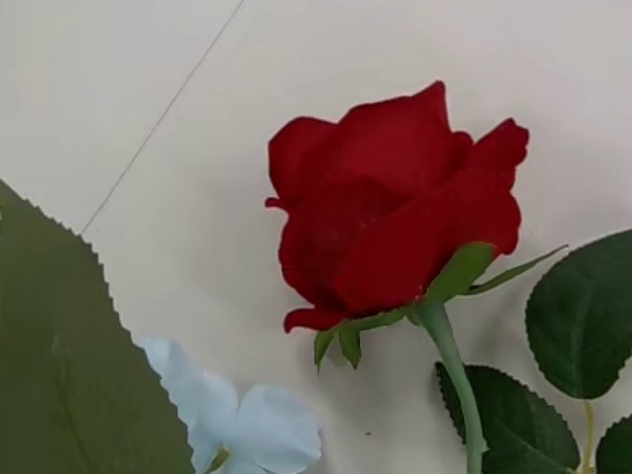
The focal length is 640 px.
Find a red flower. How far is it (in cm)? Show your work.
Pixel: (373, 207)
Endpoints: (374, 103), (422, 293)
Apparent span = √((422 − 374)² + (293 − 103)²) = 196 px
Real span ≈ 5.6 cm
Distance from the camera = focal length × real span ÷ apparent span = 640 × 5.6 ÷ 196 = 18.3 cm
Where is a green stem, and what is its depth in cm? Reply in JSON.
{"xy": [435, 320], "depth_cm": 18.9}
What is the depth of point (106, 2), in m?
0.28
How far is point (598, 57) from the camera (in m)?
0.24
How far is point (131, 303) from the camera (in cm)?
25.2
